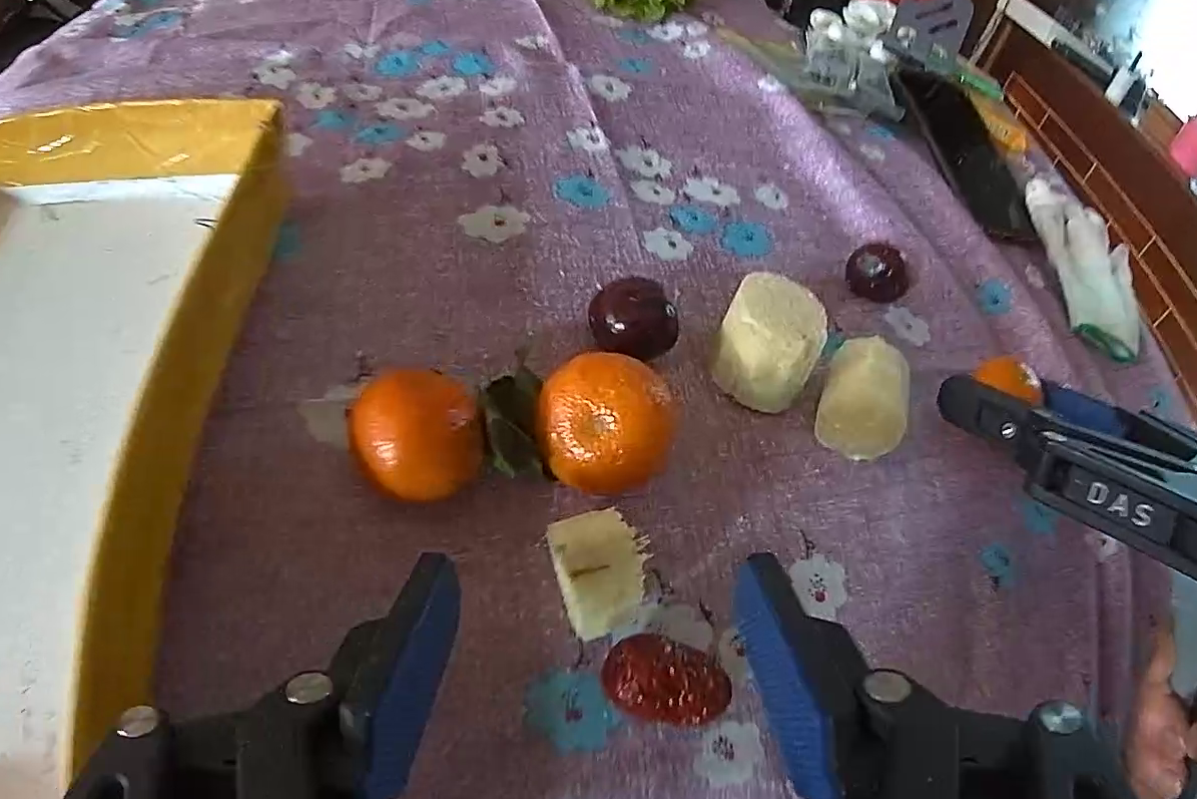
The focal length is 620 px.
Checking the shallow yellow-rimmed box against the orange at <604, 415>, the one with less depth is the orange.
